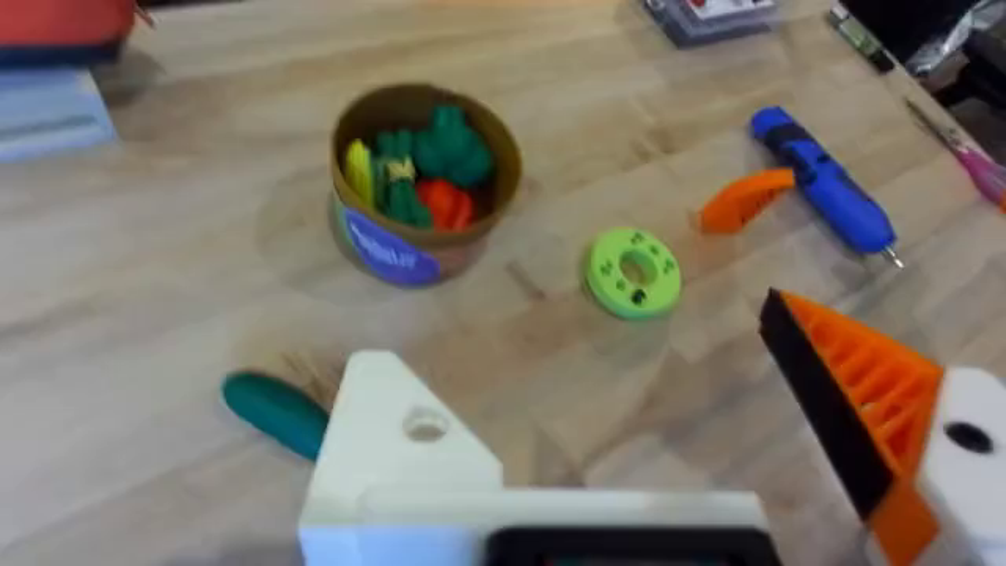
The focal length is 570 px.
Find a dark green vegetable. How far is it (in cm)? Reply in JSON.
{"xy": [275, 412], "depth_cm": 36.6}
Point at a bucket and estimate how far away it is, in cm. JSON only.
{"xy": [417, 181], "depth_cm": 45.1}
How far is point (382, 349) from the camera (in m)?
0.44
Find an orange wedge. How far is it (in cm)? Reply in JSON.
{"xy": [745, 197], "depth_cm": 55.0}
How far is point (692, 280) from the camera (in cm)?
55.6
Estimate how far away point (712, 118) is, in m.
0.68
